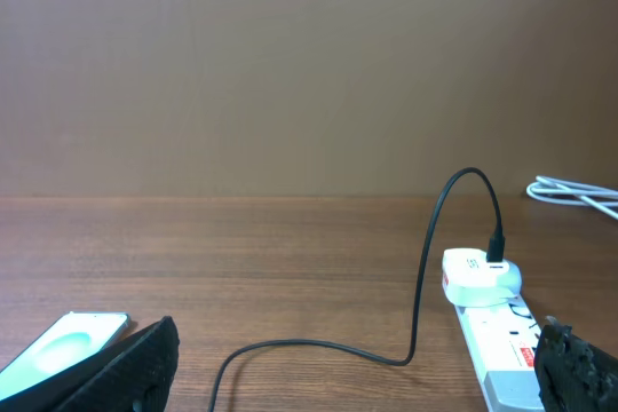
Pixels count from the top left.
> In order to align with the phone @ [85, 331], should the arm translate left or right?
Left
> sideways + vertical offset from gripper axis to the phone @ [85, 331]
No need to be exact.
Left 0.26 m, down 0.18 m
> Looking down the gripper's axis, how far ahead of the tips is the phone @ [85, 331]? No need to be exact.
0.19 m
